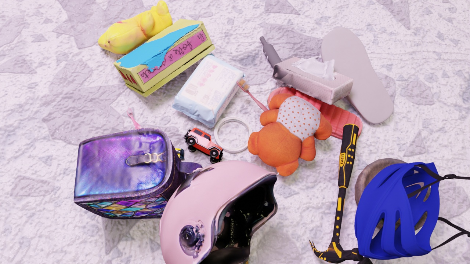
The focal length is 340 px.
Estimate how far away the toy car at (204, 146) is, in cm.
77.5
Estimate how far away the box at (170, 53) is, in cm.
82.7
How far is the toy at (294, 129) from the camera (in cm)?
77.0
